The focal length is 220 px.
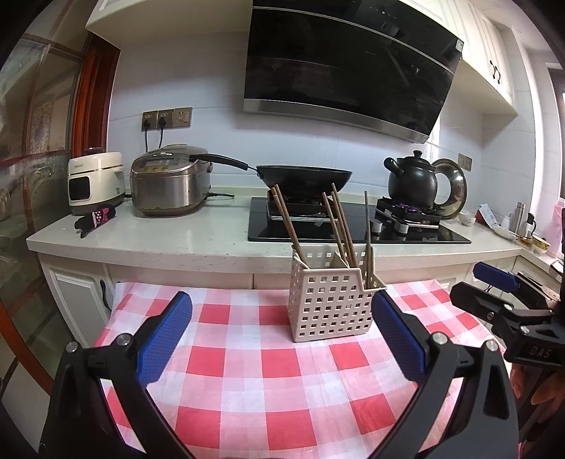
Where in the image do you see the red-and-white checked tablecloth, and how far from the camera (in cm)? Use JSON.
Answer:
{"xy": [247, 374], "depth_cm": 26.4}

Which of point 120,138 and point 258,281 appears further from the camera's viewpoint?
point 120,138

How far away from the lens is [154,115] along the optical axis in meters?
0.781

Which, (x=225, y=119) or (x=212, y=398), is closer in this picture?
(x=212, y=398)

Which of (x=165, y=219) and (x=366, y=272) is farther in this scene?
(x=165, y=219)

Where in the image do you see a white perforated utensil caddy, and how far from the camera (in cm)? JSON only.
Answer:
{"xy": [332, 307], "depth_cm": 31.1}

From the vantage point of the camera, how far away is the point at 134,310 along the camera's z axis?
1.125 feet

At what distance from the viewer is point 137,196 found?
555 mm

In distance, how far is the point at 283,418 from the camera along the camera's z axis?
0.198 m

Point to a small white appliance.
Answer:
[95, 182]

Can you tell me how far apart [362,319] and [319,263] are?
12.5 cm

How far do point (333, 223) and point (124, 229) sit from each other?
53.9cm

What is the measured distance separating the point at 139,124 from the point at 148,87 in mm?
197

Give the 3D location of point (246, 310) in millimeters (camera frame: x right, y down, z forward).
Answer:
(-69, 153, 402)

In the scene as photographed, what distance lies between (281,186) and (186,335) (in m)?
0.467

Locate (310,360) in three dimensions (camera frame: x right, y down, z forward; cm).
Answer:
(4.6, 20.0, 29.8)

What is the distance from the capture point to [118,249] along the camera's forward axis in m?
0.383

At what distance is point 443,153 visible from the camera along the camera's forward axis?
1.008 m

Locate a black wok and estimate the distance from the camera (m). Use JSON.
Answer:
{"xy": [303, 176], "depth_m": 0.570}

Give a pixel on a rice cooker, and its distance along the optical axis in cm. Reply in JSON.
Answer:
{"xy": [166, 183], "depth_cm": 55.1}

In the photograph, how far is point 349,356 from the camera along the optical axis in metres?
0.302

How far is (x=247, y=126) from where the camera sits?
0.872 metres

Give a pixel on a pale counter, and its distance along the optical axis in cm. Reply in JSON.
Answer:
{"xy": [159, 240], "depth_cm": 44.9}
